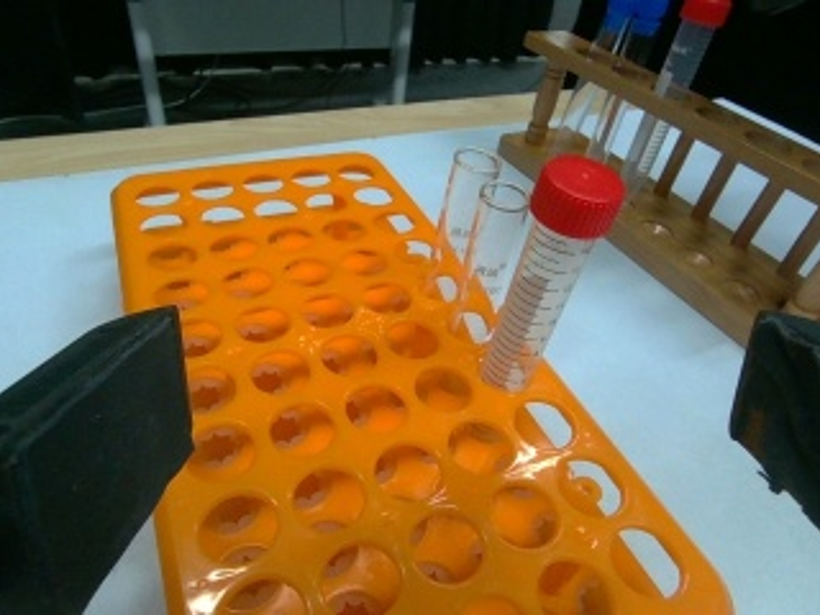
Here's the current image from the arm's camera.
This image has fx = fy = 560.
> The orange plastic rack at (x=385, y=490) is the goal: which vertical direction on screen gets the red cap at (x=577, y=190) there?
Down
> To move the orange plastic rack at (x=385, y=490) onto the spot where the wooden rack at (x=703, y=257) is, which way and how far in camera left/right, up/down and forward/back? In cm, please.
Right by 17.3 cm; up by 7.6 cm; forward by 16.9 cm
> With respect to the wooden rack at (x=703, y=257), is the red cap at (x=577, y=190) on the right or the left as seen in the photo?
Left
